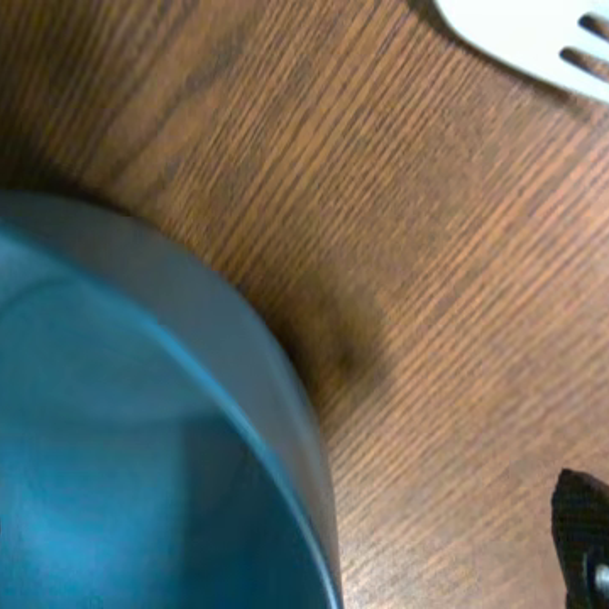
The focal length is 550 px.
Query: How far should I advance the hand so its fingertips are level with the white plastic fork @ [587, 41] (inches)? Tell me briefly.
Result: 1.8 in ahead.
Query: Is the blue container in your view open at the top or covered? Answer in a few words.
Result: open at the top
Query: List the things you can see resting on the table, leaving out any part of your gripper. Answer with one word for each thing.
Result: bowl, fork
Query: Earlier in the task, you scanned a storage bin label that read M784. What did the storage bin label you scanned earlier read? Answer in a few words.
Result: M784
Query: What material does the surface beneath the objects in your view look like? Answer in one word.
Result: wood
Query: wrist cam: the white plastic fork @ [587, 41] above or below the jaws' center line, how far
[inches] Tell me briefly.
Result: Target offset 2.9 in up.
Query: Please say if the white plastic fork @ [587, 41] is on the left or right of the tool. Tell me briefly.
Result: Right, no doubt.
